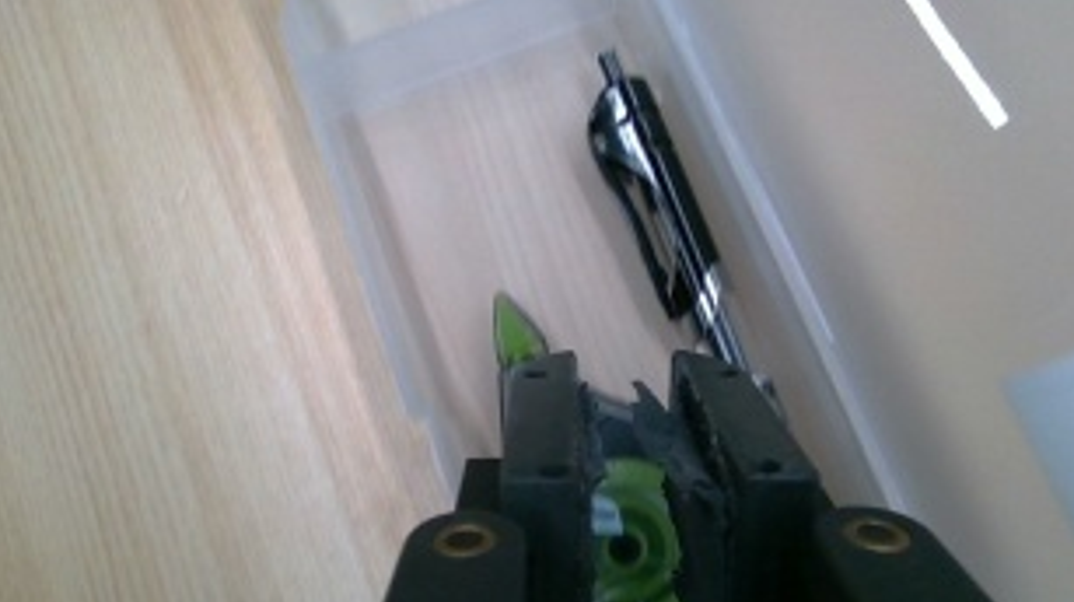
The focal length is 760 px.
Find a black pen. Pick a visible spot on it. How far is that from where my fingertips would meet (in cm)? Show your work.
Where the fingertips would meet: at (618, 404), depth ≈ 11.2 cm
Black pen: at (655, 187), depth ≈ 15.3 cm
Forward = object depth - fingertip depth = 15.3 - 11.2 = 4.1 cm
Right of the fingertips ≈ 1.1 cm
Down from the fingertips ≈ -4.1 cm
Total distance = √(forward² + right² + down²) = √(4.1² + 1.1² + (-4.1)²) = 5.9 cm
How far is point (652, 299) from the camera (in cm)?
15.5
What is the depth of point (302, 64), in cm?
17.0
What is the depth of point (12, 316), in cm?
16.2
